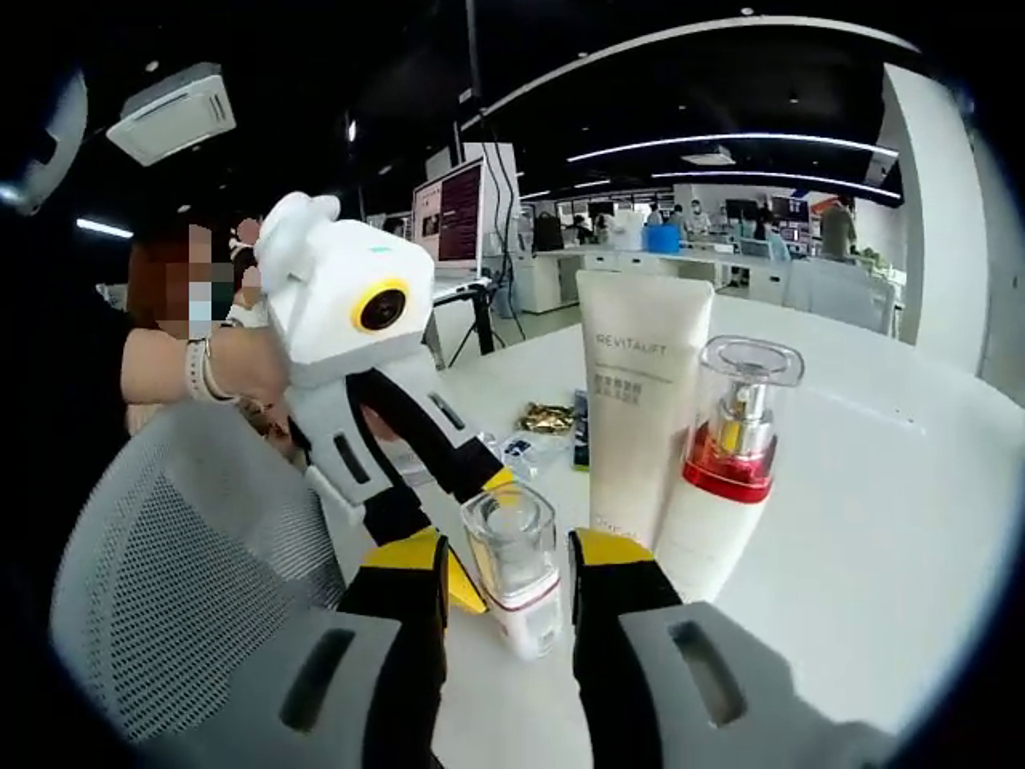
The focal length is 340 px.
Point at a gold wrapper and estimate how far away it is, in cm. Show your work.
Pixel: (542, 417)
Opposite edges: (522, 416), (573, 422)
Size in pixels = √((573 - 522)² + (422 - 416)²) = 51 px
Actual size ≈ 6.0 cm
Depth = focal length × actual size / size in pixels = 340 × 6.0 / 51 = 40.0 cm
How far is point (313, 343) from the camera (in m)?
0.120
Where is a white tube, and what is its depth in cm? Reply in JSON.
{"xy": [646, 321], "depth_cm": 11.8}
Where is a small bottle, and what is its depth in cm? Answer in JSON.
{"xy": [748, 375], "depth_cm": 8.7}
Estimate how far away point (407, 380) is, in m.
0.173
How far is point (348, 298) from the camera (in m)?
0.117
